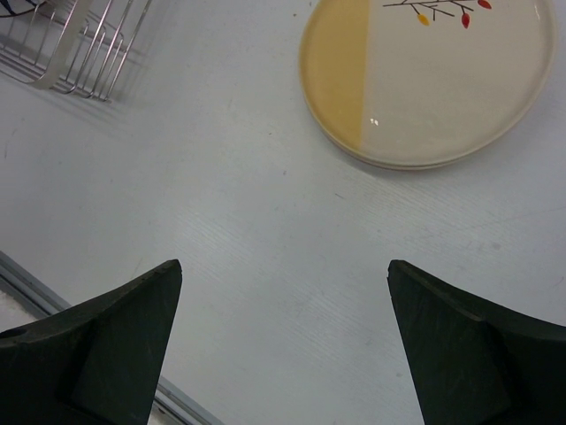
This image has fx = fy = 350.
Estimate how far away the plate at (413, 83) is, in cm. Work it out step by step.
Physical size ≈ 19.8 cm
Opposite edges: (302, 85), (543, 85)
Size in the image = 543 - 302 = 241 px
Depth = focal length * physical size / size in the image = 350 * 19.8 / 241 = 28.8 cm
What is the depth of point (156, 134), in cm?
41.2
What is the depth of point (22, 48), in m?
0.475
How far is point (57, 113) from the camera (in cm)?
45.4
